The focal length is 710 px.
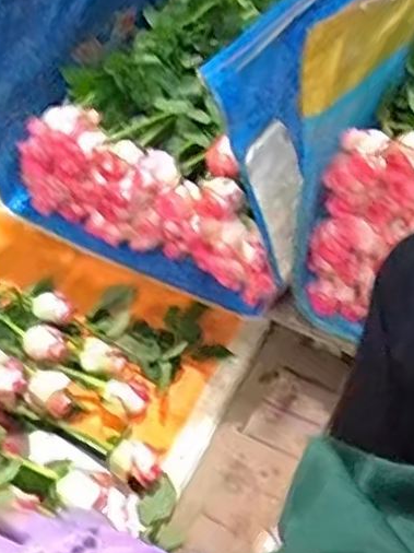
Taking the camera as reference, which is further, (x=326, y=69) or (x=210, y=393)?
(x=210, y=393)

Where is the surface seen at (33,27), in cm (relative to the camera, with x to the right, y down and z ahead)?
(-19.3, -27.7, 82.2)

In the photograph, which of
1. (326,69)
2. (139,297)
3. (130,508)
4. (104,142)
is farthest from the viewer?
(139,297)

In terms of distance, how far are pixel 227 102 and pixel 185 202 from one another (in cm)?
14.7

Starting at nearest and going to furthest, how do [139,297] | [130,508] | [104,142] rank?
[130,508] → [104,142] → [139,297]

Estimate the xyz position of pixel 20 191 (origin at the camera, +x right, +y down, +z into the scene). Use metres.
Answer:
(-0.227, -0.102, 0.890)

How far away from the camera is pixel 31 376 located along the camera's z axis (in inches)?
31.60

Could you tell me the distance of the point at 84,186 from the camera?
0.83 meters

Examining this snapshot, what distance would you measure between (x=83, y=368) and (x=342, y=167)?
0.37 m

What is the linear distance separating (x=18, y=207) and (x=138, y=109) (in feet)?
0.63

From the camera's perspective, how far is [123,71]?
0.89 metres

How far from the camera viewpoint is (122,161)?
78.4 centimetres

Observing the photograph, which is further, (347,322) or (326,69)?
(347,322)

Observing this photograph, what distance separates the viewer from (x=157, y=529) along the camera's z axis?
71.1 cm

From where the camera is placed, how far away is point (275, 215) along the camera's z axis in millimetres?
710

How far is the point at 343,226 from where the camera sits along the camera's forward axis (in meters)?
0.71

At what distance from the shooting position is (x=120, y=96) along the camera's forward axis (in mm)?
890

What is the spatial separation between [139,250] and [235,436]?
0.25 meters

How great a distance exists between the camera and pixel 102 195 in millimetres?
826

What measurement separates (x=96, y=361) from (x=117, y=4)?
461 mm

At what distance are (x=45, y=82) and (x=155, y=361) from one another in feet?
1.14

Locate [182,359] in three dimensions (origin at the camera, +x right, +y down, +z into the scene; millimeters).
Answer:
(-28, 99, 854)

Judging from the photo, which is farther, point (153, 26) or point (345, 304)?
point (153, 26)
